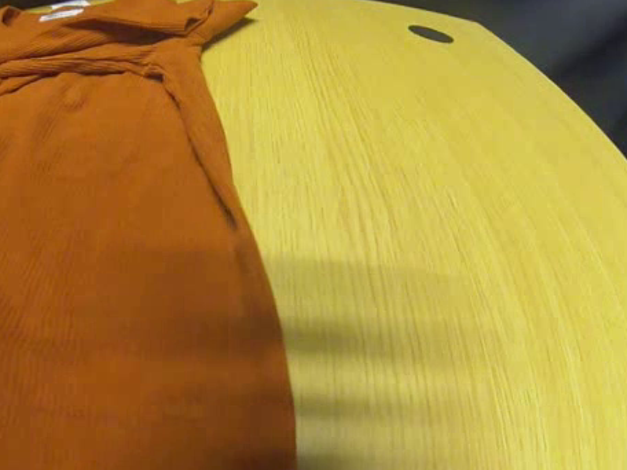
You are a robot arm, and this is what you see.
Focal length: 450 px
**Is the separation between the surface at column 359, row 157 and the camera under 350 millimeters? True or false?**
true

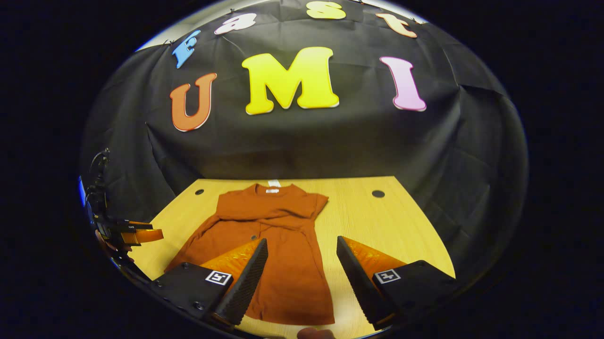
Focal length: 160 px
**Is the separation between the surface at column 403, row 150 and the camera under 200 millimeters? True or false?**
false

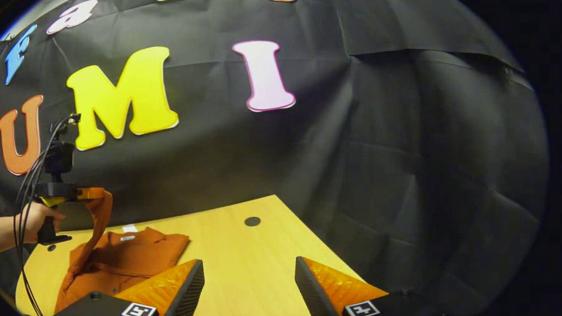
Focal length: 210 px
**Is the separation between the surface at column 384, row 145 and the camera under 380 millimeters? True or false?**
false

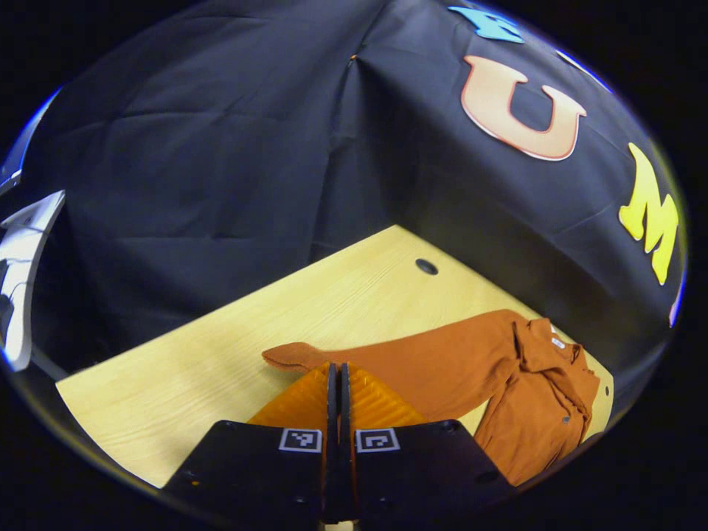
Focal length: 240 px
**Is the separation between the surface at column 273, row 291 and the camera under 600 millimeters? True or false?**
true

